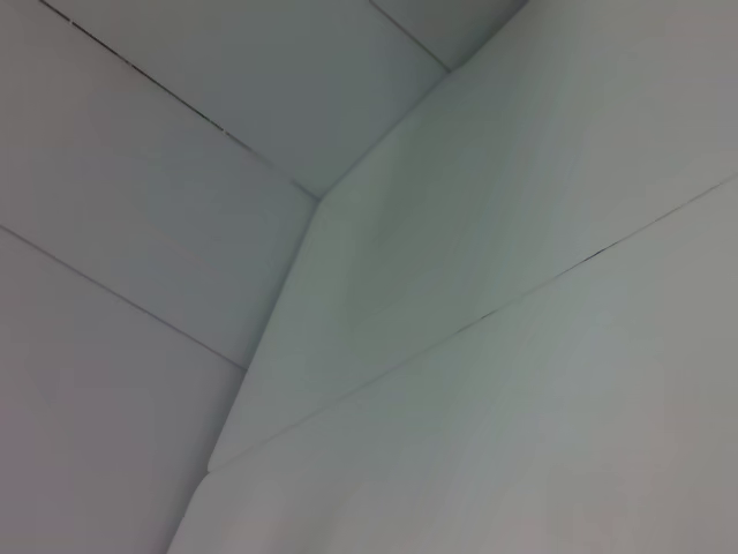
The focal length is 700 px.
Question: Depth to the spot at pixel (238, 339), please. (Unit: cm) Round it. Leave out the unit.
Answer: 115

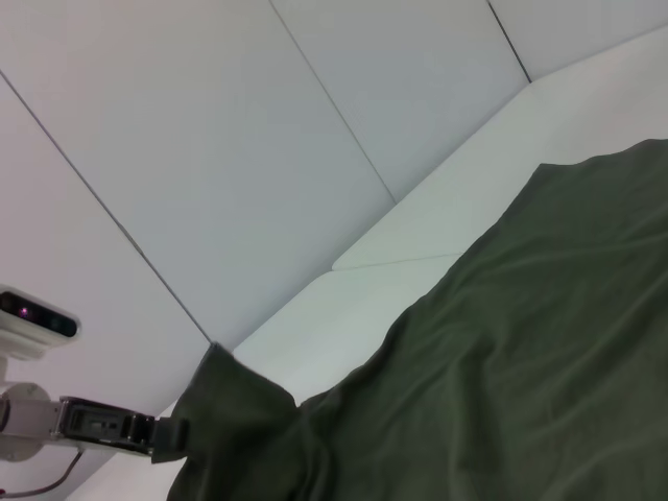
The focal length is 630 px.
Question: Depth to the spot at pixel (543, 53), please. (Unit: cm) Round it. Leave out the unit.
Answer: 116

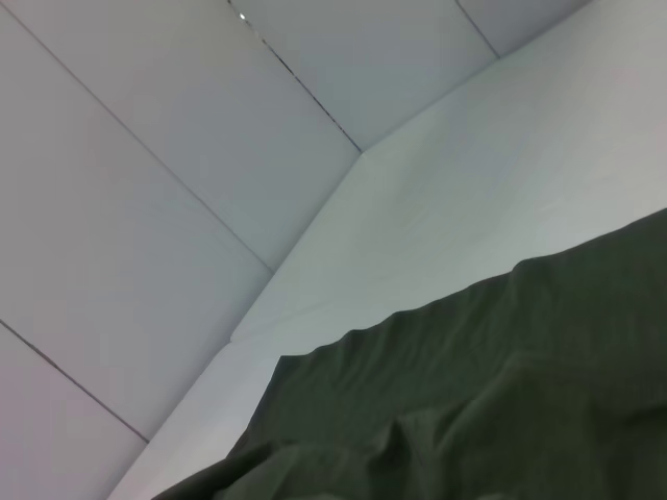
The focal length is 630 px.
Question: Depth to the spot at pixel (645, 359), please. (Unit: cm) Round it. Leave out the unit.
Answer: 36

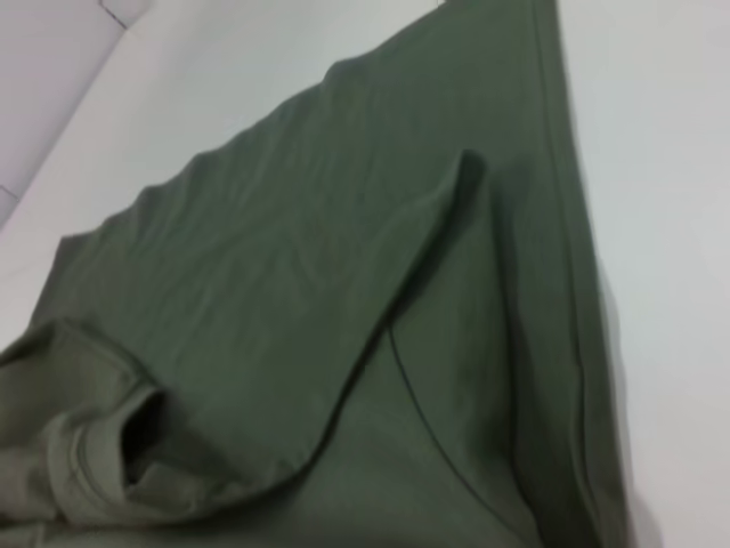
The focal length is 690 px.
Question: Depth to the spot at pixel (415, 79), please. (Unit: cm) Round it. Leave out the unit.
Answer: 44

